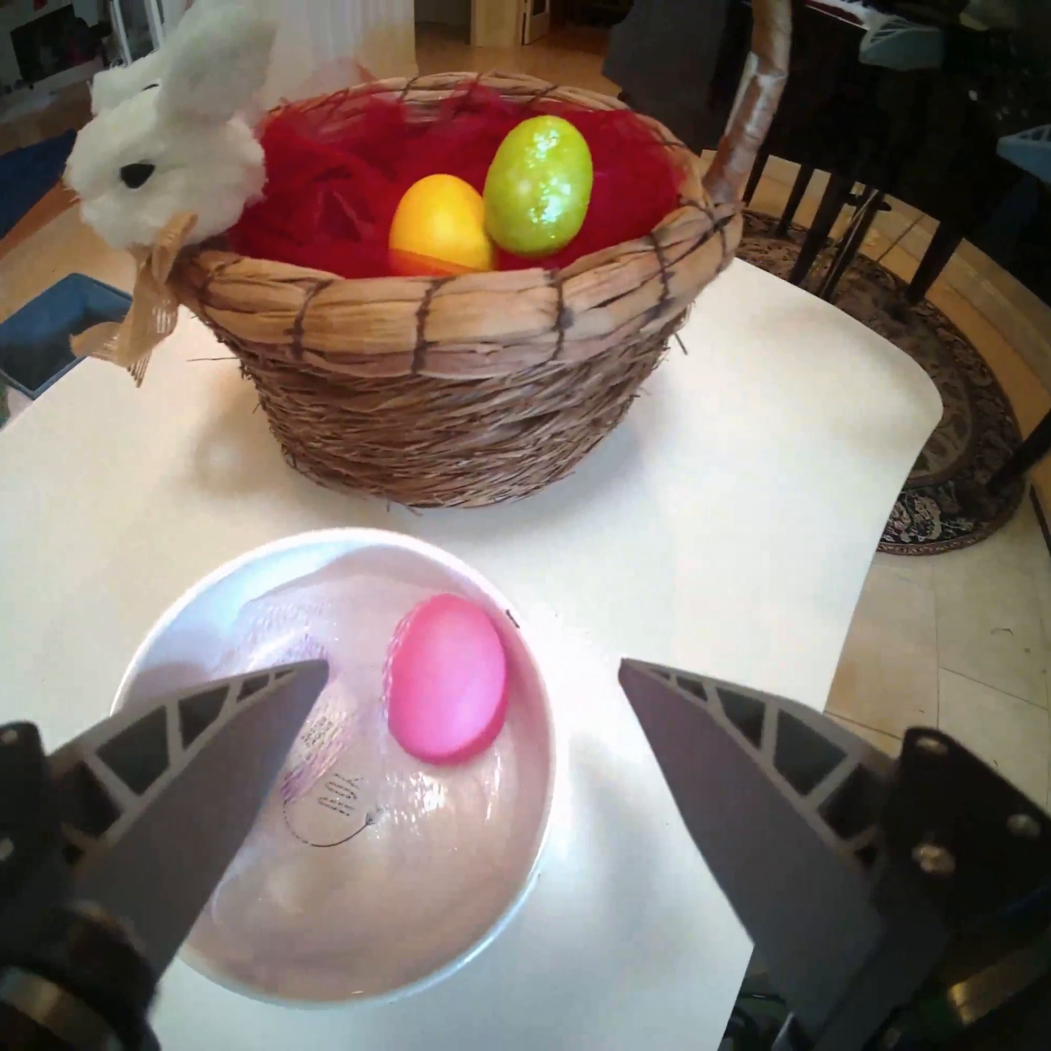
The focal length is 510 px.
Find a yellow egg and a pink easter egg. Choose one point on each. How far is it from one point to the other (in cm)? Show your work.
Yellow egg: at (440, 226), depth ~ 16.5 cm
Pink easter egg: at (447, 689), depth ~ 15.0 cm
Offset in the image plane ~ 14.8 cm
Depth offset = 16.5 - 15.0 = 1.5 cm
Distance = sqrt(offset in the image plane**2 + depth offset**2) = sqrt(14.8**2 + 1.5**2) = 14.9 cm
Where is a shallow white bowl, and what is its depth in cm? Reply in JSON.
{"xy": [154, 642], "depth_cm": 15.5}
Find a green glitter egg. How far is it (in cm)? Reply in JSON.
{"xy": [535, 183], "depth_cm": 14.9}
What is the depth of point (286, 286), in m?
0.140
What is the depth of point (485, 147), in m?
0.241
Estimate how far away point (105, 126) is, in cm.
12.0
